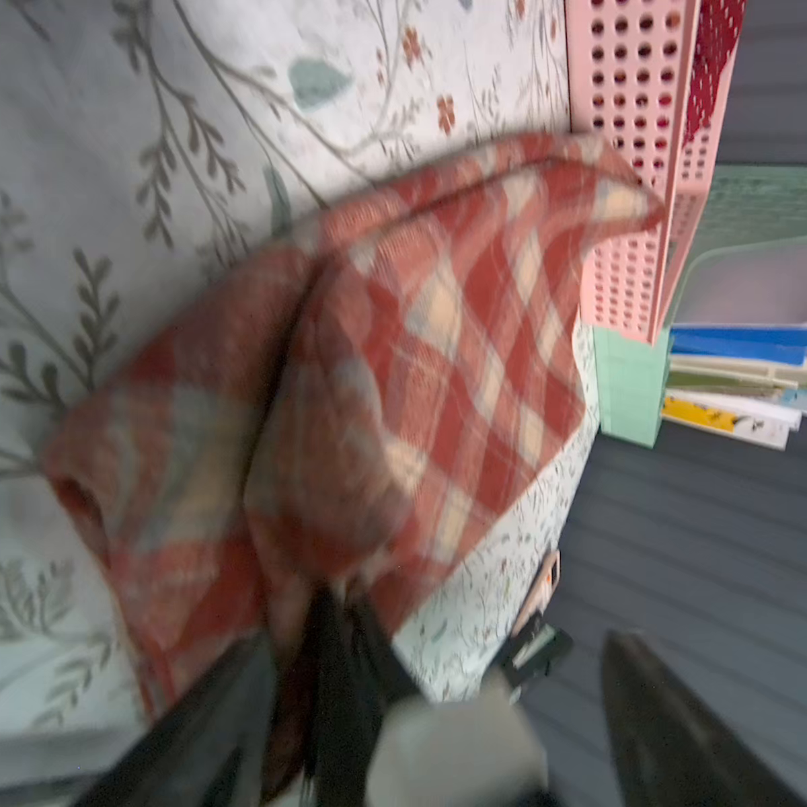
Is the pink basket @ (637, 139) on the left or right of the gripper as seen in the photo?
right
Would the hand remain short of the plaid skirt @ (448, 362) following a 10 inches forward move along its axis?
nope
How far forward must the end effector still travel before its fingertips come level with the pink basket @ (637, 139) in inches? Leave out the unit.
13
